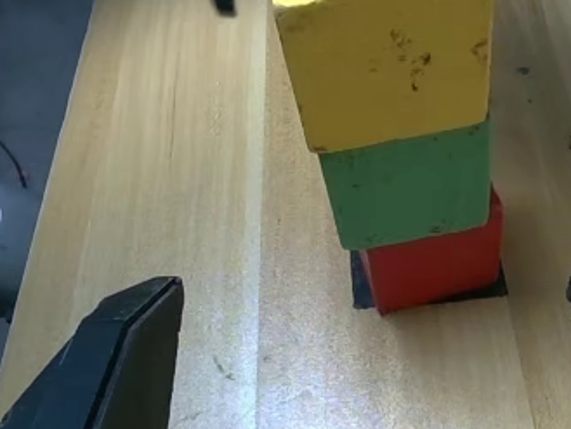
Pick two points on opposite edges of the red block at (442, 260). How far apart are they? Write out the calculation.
Physical span ≈ 4.3 cm
Opposite edges: (371, 295), (503, 232)
Span in the image = √((503 − 371)² + (295 − 232)²) = 146 px
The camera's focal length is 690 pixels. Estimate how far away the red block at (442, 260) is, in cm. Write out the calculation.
Depth = focal length × physical span / span in the image = 690 × 4.3 / 146 = 20.3 cm
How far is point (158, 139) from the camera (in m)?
0.282
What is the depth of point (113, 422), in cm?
9.0
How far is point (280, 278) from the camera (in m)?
0.235
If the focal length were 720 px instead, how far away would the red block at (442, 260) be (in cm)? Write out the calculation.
Depth = focal length × physical span / span in the image = 720 × 4.3 / 146 = 21.2 cm
